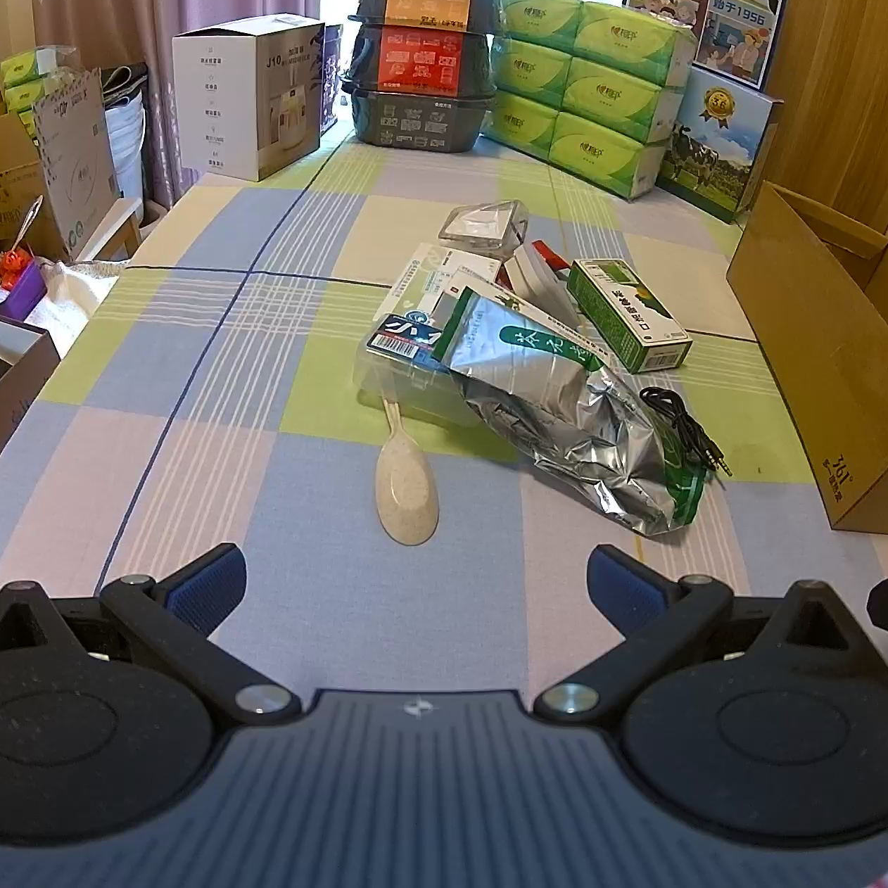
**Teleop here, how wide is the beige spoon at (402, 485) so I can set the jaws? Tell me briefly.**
About 3.0 centimetres, judging by the image.

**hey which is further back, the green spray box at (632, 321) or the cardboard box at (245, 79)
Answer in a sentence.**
The cardboard box is more distant.

